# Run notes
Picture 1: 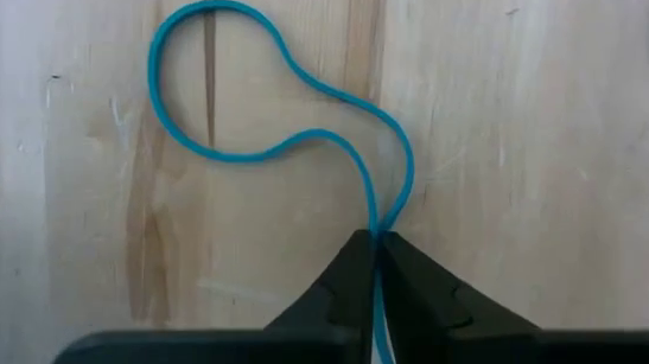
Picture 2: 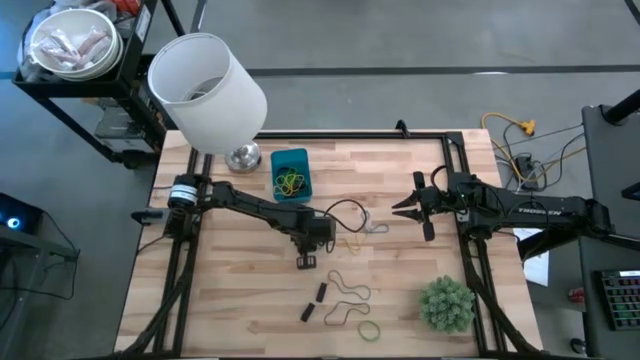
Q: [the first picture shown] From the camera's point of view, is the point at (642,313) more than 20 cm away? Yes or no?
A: No.
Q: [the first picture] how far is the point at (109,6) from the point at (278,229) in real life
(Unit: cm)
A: Approx. 5.9 cm.
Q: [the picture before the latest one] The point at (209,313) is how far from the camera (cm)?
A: Approx. 9.5 cm.
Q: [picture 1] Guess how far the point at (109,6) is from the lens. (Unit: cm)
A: Approx. 8.0 cm.
